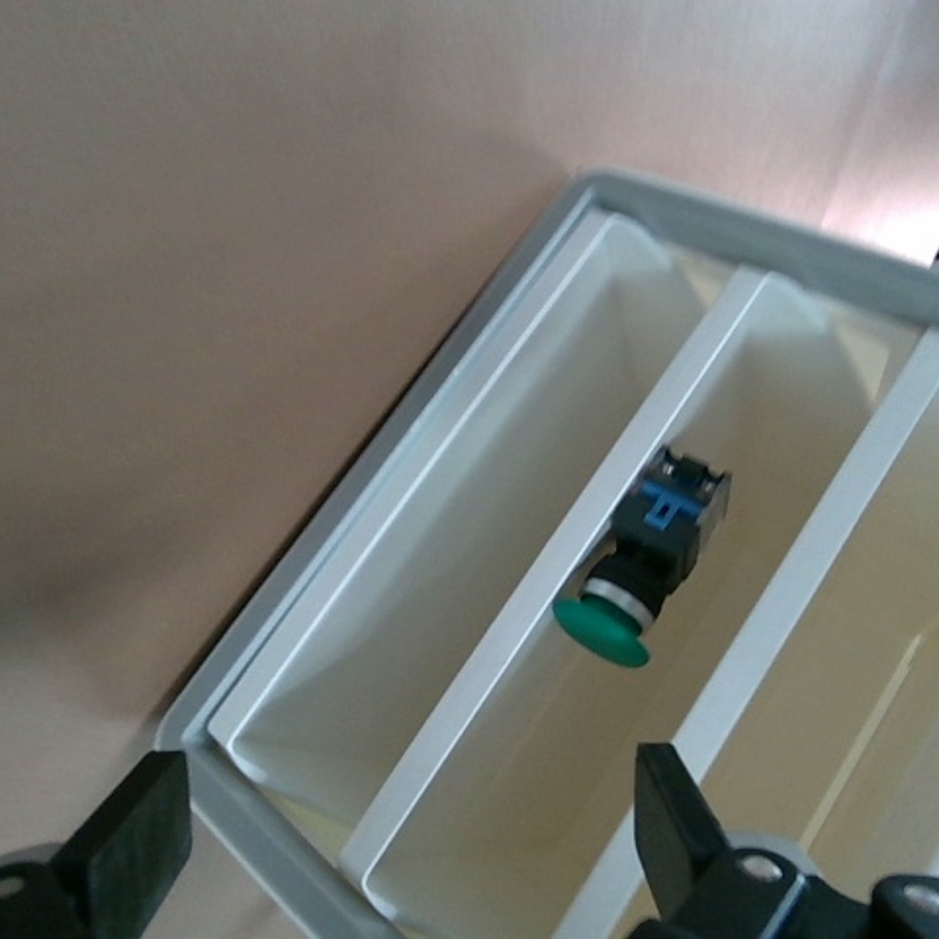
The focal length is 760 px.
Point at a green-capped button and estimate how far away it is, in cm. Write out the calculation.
Pixel: (589, 621)
Edge pixels: (590, 648), (616, 606)
Size in the image = √((616 - 590)² + (648 - 606)²) = 49 px
Real size ≈ 1.8 cm
Distance = focal length · real size / size in the image = 760 · 1.8 / 49 = 27.9 cm
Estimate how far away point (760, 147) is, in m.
0.445
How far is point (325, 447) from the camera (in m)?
0.270
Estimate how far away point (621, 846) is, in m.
0.209
